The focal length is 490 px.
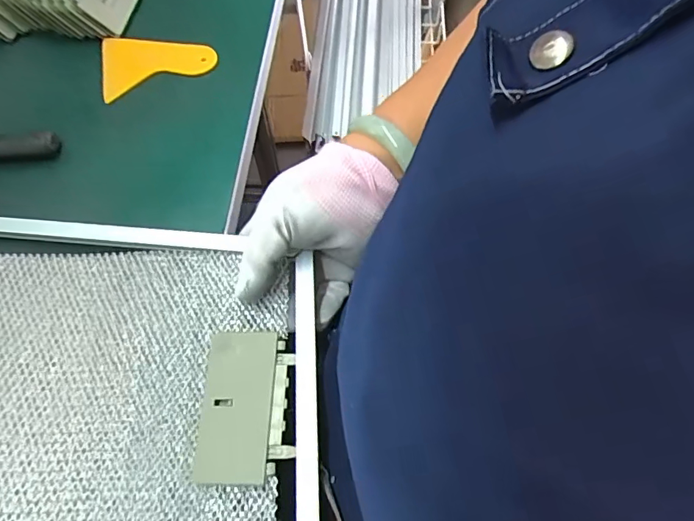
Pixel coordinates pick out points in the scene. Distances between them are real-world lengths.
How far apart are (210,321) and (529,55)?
23.5cm

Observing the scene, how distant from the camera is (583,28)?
6.26 inches

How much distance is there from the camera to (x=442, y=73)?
321 mm

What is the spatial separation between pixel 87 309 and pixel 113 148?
6.42 inches

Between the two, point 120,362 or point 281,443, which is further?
point 120,362

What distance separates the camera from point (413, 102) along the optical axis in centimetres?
31.4

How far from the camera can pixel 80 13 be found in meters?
0.438

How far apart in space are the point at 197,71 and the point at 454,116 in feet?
1.000

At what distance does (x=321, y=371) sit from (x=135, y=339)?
0.392 feet

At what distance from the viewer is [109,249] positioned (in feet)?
1.083

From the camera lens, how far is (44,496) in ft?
0.884

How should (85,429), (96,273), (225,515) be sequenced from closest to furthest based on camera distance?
(225,515)
(85,429)
(96,273)

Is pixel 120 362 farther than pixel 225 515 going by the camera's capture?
Yes

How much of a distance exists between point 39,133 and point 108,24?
13.6 cm

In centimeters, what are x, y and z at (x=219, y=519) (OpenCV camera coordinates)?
(-6.7, 13.7, 25.7)

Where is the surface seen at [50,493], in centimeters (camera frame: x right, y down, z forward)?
(-16.4, 12.9, 27.0)

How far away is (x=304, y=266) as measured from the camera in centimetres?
32.3

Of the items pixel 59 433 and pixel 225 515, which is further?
pixel 59 433

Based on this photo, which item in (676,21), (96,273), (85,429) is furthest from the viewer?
(96,273)

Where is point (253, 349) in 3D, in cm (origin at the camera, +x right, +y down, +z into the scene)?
(-5.7, 5.4, 29.7)

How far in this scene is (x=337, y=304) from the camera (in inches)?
12.78

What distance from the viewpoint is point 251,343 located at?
0.979 ft

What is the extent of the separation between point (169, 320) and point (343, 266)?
0.118m
